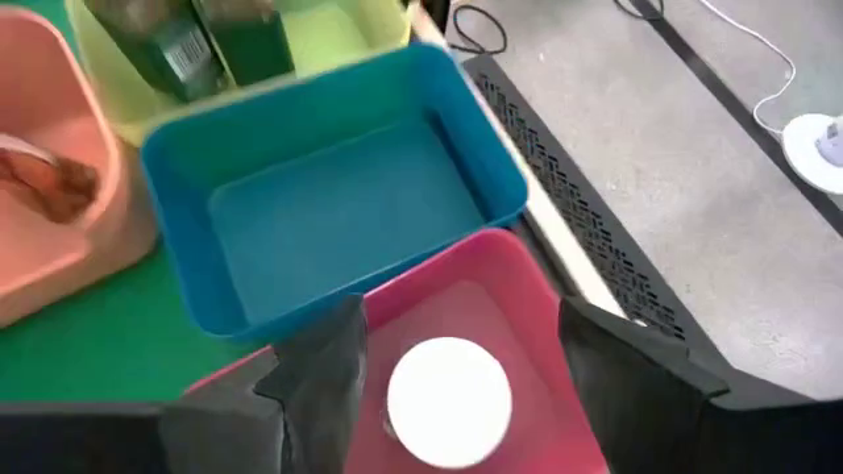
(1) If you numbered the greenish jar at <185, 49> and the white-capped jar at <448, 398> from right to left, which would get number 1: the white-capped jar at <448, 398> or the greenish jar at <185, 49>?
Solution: the white-capped jar
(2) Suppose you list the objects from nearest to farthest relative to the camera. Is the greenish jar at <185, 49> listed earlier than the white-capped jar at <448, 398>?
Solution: no
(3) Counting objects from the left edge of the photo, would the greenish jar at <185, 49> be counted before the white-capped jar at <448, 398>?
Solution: yes
